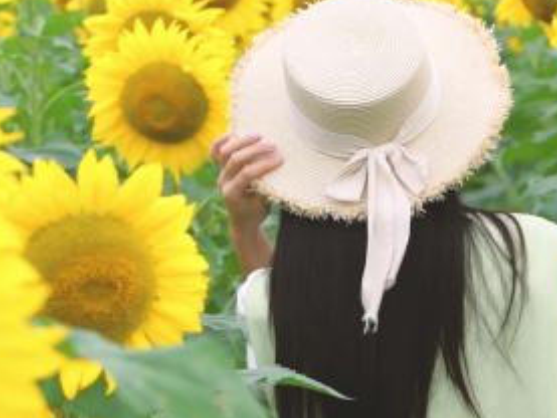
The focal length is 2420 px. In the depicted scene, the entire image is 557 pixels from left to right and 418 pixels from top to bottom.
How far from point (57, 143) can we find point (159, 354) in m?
3.28

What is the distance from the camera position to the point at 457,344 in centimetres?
289

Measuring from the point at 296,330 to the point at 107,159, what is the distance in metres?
0.59

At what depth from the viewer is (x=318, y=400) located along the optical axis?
9.68 ft

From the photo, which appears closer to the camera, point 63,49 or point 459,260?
point 459,260

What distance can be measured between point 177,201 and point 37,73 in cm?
349

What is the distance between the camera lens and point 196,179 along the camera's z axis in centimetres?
557

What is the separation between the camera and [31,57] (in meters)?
6.06

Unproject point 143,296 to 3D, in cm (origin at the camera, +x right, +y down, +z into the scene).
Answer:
(-13, 8, 228)

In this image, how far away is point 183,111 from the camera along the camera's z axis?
13.9ft

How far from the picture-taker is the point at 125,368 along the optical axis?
5.04 ft

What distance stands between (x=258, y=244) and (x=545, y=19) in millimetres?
2083

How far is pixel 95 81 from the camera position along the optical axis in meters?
4.25

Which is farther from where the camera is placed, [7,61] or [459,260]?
[7,61]

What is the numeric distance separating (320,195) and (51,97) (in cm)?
242

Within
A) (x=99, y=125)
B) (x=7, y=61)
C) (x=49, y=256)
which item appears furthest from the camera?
(x=7, y=61)

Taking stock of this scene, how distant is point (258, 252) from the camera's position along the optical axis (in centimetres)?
326

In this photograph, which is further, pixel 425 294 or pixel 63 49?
pixel 63 49

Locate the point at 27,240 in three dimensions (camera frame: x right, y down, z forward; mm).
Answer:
(-232, 29, 2255)

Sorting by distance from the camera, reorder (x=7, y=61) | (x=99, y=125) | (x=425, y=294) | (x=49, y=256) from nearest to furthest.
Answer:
(x=49, y=256) → (x=425, y=294) → (x=99, y=125) → (x=7, y=61)

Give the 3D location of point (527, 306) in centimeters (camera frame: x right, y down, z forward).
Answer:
(30, 12, 290)

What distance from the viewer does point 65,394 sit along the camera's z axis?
86.6 inches

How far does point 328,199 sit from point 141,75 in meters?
1.33
